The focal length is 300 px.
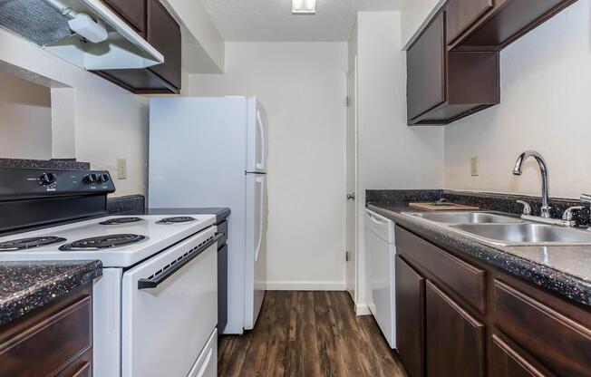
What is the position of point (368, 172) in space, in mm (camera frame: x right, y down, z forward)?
(576, -125, 2355)

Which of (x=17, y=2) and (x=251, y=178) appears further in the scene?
(x=251, y=178)

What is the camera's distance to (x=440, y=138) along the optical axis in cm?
235

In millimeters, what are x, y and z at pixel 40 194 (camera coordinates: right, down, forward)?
(-945, 22, 1105)

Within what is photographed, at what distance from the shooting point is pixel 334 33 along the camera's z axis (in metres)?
2.67

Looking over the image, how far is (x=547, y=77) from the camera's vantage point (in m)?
1.38

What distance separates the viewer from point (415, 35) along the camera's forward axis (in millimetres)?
2115

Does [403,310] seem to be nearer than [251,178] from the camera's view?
Yes

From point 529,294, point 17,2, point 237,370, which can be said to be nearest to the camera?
point 529,294

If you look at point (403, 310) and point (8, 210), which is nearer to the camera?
point (8, 210)

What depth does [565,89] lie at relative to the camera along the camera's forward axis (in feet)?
4.22

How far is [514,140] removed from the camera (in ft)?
5.27

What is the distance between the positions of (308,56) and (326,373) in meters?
2.58

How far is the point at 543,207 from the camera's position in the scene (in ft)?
4.14

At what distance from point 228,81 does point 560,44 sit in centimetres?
239

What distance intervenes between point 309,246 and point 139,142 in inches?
66.8

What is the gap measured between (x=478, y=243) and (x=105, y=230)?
4.12 ft

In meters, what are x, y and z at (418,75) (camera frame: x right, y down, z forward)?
(0.86, -0.79, 2.10)

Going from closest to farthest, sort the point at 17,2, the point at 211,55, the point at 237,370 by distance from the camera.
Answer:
the point at 17,2, the point at 237,370, the point at 211,55

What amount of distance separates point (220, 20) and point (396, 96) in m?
1.56

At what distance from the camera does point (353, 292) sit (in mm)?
2547

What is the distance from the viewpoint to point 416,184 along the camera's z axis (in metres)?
2.37

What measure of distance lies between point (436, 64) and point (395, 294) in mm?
1403
